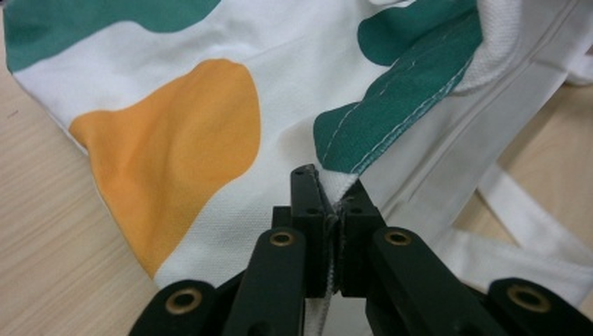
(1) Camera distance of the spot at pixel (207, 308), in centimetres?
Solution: about 5.6cm
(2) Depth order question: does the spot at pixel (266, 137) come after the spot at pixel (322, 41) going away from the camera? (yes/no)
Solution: no
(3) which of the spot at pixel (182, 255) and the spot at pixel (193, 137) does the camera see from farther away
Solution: the spot at pixel (193, 137)
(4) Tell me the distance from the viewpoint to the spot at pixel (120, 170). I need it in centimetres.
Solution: about 18.6cm
